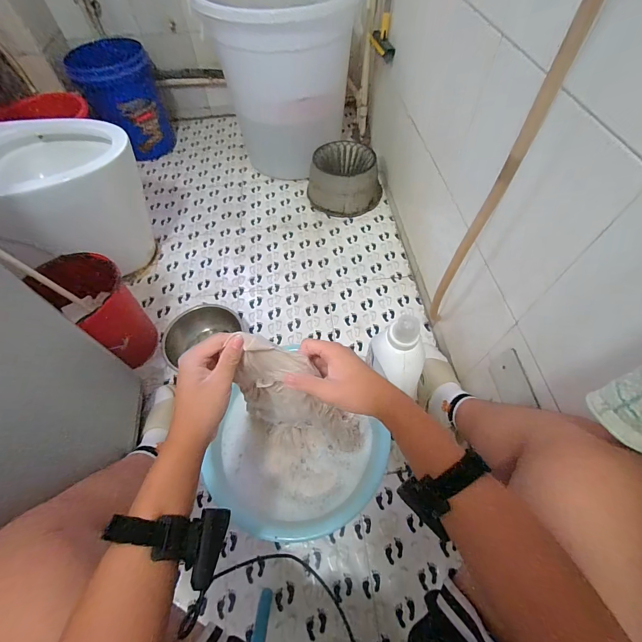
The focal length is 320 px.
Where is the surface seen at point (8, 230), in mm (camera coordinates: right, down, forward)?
(-768, -221, 790)

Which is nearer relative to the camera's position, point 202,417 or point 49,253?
point 202,417

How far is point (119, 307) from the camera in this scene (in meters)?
0.795

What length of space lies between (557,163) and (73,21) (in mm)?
1823

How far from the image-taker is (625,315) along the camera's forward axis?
0.396 meters

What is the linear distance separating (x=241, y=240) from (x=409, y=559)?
1.094m

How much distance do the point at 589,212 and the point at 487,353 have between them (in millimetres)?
356

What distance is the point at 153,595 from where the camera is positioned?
284 millimetres

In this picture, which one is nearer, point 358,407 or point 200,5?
point 358,407

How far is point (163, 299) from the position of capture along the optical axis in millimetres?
1077

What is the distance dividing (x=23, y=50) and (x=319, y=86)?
3.642ft

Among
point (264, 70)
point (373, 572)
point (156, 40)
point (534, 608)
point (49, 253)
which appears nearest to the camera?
point (534, 608)

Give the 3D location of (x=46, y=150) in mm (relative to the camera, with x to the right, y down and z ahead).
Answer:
(-828, -513, 970)

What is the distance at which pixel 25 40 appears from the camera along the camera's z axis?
1189 mm

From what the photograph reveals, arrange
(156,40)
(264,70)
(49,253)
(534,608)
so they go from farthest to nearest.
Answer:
(156,40), (264,70), (49,253), (534,608)

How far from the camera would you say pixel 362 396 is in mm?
359

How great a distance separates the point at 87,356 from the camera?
61.8cm

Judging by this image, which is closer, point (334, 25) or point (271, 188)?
point (334, 25)

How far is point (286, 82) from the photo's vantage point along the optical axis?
45.19 inches

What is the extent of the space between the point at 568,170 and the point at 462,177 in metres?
0.298

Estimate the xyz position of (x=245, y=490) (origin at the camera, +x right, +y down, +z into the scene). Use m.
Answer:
(-0.136, 0.303, 0.575)

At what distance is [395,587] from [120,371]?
2.419ft

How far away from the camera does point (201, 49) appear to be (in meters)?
1.426
